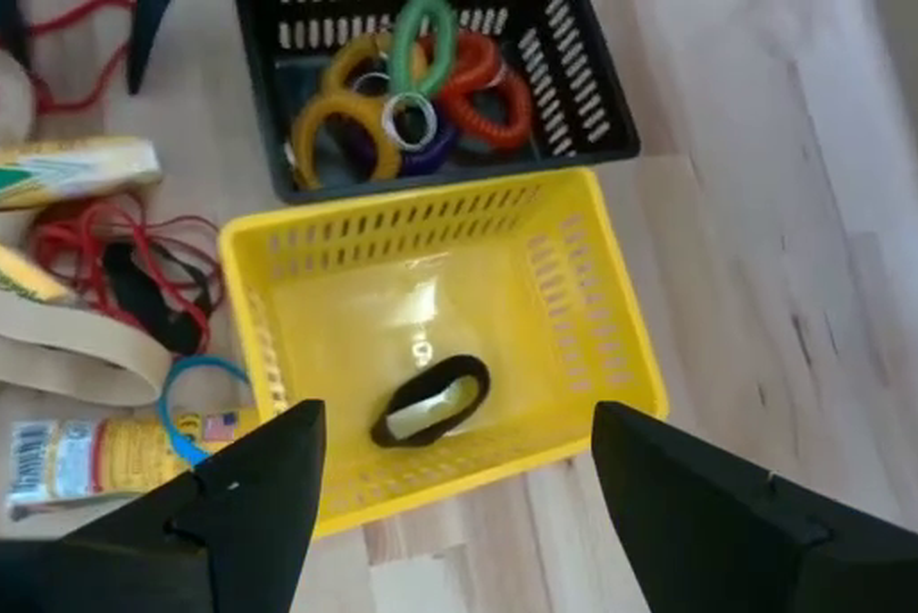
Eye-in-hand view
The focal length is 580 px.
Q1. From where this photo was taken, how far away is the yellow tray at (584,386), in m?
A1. 0.263 m.

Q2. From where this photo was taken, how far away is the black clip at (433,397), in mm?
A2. It's roughly 260 mm from the lens.

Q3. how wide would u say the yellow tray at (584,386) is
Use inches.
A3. Best guess: 5.9 in.

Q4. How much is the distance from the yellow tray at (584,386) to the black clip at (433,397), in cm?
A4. Roughly 6.9 cm.

